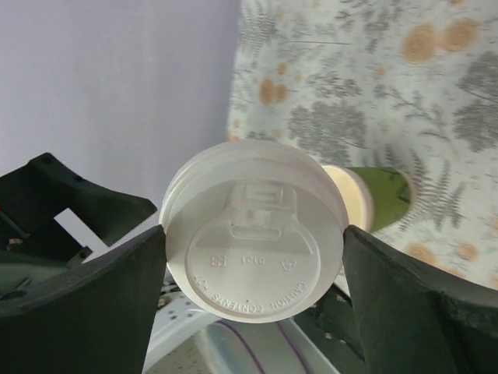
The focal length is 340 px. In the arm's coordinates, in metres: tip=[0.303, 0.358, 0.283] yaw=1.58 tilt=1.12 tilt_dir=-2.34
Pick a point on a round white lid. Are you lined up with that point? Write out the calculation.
Round white lid: at (254, 234)
Where the gripper would land if it went straight down: (254, 232)
Offset right in the image ≈ 0.010 m
Offset up in the image ≈ 0.004 m
Image right, in the arm's axes = (cos(yaw), sin(yaw)) = (cos(1.58), sin(1.58)) = (-0.009, 1.000)
Image up, in the arm's axes = (-sin(yaw), cos(yaw)) = (-1.000, -0.009)
Move = offset right * image right + offset up * image up = 0.010 * (-0.009, 1.000) + 0.004 * (-1.000, -0.009) = (-0.004, 0.010) m
Goal = tip + move = (0.303, 0.358) + (-0.004, 0.010) = (0.299, 0.368) m
Distance to move = sqrt((-0.004)^2 + 0.010^2) = 0.011 m
Lined up (within 0.02 m)? 0.011 < 0.02, so yes
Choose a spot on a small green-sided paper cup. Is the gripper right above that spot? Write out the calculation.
Small green-sided paper cup: at (377, 192)
Where the gripper would land if it went straight down: (254, 232)
Offset right in the image ≈ -0.081 m (measured in the arm's xy plane; from this camera angle, the point appears right of the landing spot)
Offset up in the image ≈ -0.017 m (measured in the arm's xy plane; from this camera angle, the point appears above the landing spot)
Image right, in the arm's axes = (cos(yaw), sin(yaw)) = (cos(1.58), sin(1.58)) = (-0.009, 1.000)
Image up, in the arm's axes = (-sin(yaw), cos(yaw)) = (-1.000, -0.009)
Move = offset right * image right + offset up * image up = -0.081 * (-0.009, 1.000) + (-0.017) * (-1.000, -0.009) = (0.018, -0.081) m
Goal = tip + move = (0.303, 0.358) + (0.018, -0.081) = (0.321, 0.277) m
Distance to move = sqrt(0.018^2 + (-0.081)^2) = 0.083 m
Lined up (within 0.02 m)? 0.083 >= 0.02, so no
